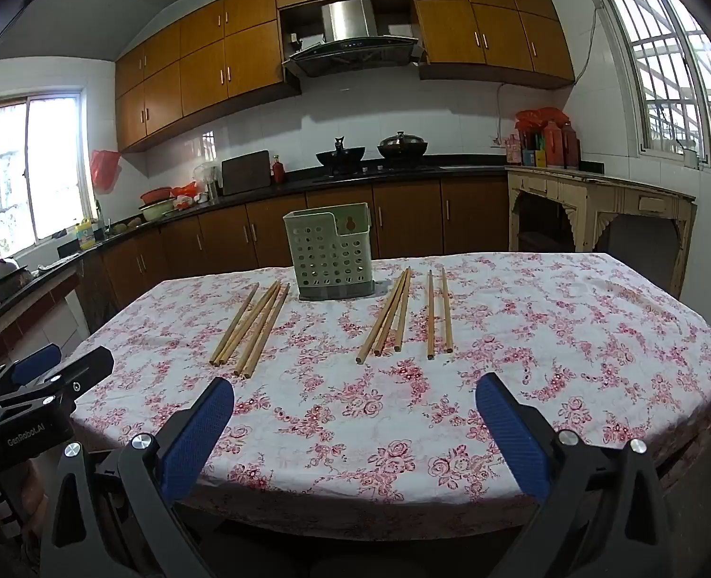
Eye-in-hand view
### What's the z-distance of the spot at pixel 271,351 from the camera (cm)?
approx. 36.3 centimetres

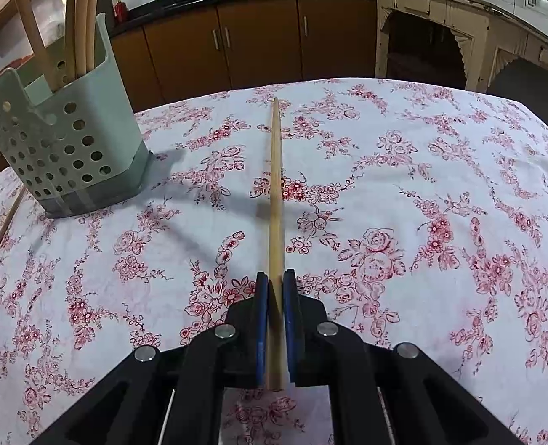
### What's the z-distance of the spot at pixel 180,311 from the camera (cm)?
approx. 12.6 centimetres

